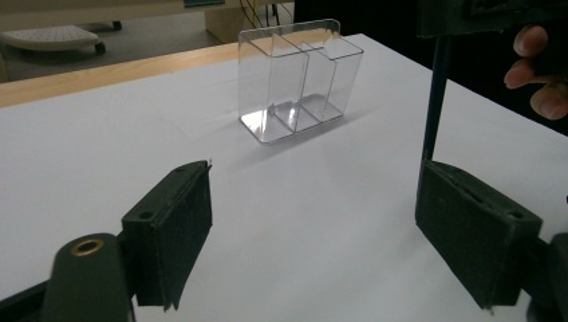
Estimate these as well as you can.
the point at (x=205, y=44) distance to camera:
183.3cm
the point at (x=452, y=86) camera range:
47.1cm
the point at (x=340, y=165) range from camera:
30.7cm
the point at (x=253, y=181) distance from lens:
27.8cm
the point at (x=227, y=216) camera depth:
24.7cm
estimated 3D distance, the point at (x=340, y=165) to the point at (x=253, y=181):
9.5cm
